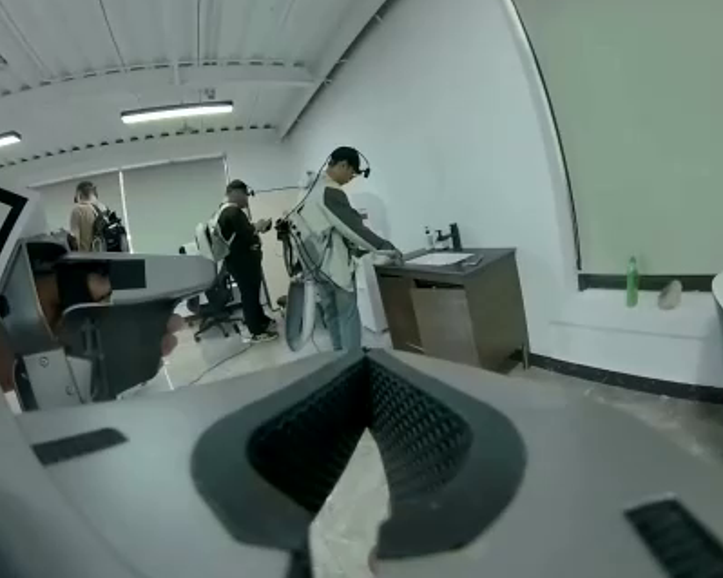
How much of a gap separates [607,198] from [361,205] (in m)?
1.962

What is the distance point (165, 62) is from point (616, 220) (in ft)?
12.678

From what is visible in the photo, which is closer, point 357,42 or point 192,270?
point 192,270

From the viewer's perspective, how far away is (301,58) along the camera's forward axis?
7.618 feet

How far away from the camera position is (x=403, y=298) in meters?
1.771

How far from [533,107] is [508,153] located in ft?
0.956

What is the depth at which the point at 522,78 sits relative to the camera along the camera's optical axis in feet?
3.405

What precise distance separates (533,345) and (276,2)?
125.99 inches

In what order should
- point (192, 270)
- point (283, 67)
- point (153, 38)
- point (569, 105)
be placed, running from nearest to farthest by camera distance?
1. point (192, 270)
2. point (569, 105)
3. point (153, 38)
4. point (283, 67)

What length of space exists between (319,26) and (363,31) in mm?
435

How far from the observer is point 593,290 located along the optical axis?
1.319 meters

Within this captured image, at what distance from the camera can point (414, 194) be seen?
6.783 ft

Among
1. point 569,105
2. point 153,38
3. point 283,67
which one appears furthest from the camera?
point 283,67

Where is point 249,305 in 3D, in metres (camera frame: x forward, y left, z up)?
(2.924, 1.217, -0.209)

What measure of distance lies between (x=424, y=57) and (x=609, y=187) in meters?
1.496

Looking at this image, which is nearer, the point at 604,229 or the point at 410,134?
the point at 604,229

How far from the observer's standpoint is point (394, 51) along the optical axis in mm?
1667

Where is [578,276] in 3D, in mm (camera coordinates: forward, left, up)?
(1347, -1245, 10)

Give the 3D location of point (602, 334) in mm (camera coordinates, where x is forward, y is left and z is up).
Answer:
(1182, -1233, -306)

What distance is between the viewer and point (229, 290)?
11.850 ft

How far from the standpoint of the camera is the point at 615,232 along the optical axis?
1.077m

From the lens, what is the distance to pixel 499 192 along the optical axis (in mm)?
1445

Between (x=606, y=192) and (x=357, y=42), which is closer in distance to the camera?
(x=606, y=192)
